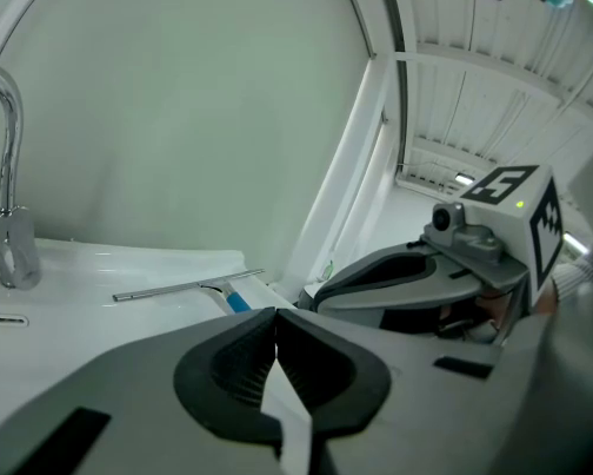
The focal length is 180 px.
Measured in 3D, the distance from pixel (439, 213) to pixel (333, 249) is 2.18 m.
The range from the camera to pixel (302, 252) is 1.34 m.
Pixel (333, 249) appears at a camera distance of 2.28 m.
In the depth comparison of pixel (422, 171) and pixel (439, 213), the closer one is pixel (439, 213).
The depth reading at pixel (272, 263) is 1.18 m.
